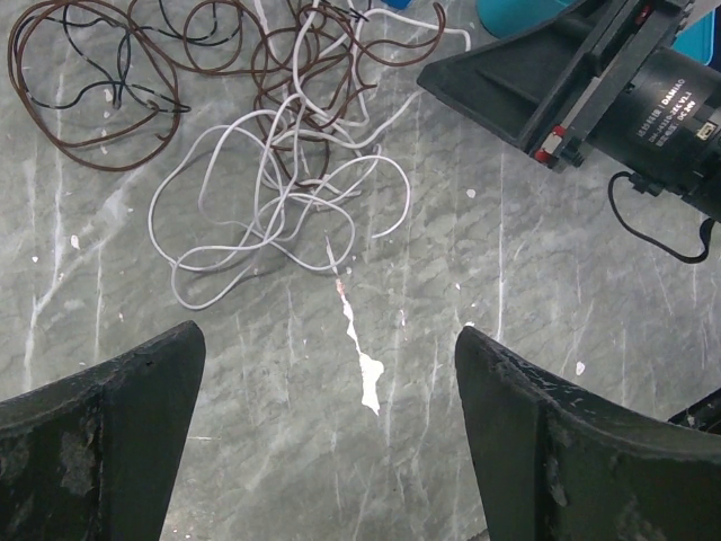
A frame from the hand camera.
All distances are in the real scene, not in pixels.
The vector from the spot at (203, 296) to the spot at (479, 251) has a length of 19 centimeters.
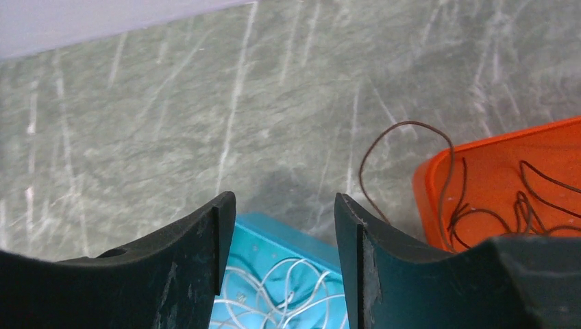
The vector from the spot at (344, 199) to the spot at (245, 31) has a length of 22 centimeters.
